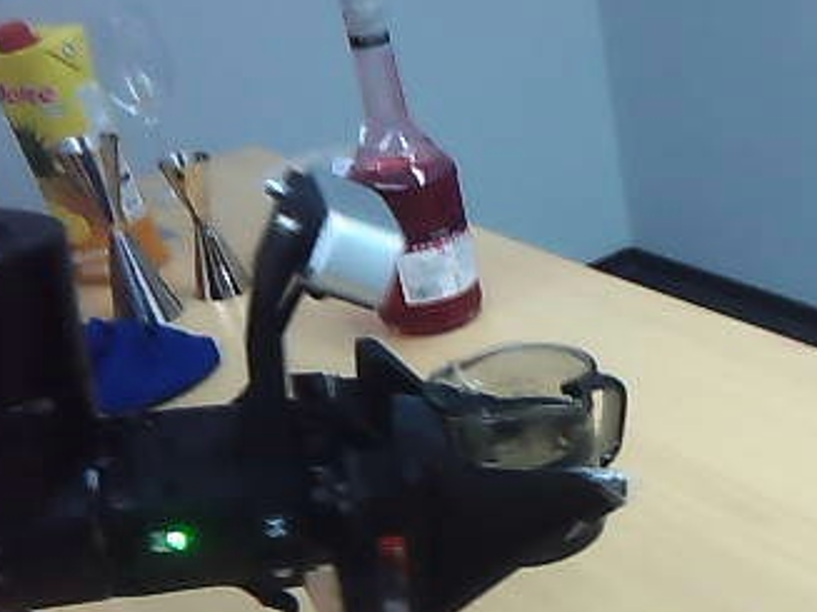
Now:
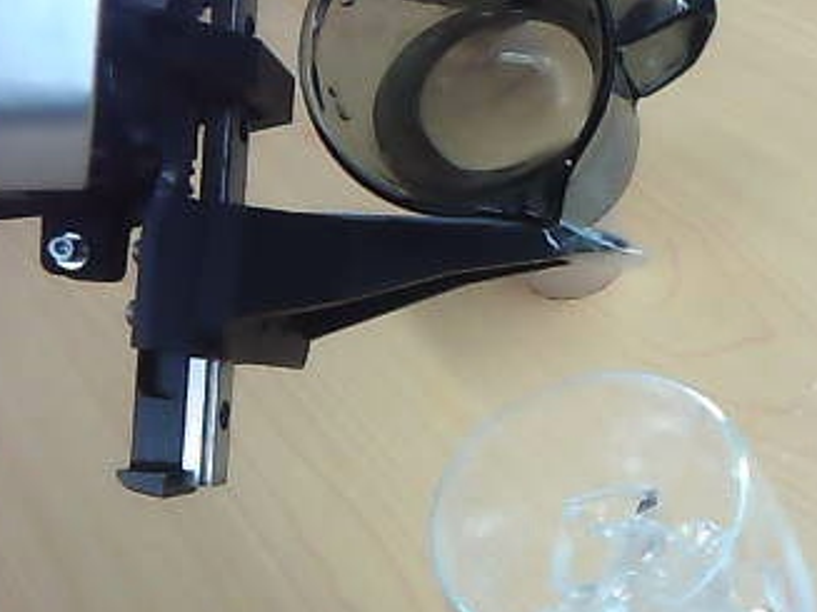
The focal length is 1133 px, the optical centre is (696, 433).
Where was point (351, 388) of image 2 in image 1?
out of view
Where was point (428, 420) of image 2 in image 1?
out of view
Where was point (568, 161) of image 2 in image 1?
moved
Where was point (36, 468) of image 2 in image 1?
out of view
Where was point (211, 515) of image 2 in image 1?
out of view
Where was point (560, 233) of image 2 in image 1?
moved
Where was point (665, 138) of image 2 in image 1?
hidden
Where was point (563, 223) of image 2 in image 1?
moved
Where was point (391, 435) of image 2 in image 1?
out of view
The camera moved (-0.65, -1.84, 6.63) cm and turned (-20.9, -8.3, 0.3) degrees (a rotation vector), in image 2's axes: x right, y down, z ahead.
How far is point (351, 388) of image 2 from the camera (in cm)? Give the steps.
Match in image 1: out of view, so can't triangulate
Depth by eye ≈ 53.8 cm
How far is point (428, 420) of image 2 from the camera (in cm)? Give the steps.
Match in image 1: out of view, so can't triangulate
Depth by eye ≈ 51.6 cm
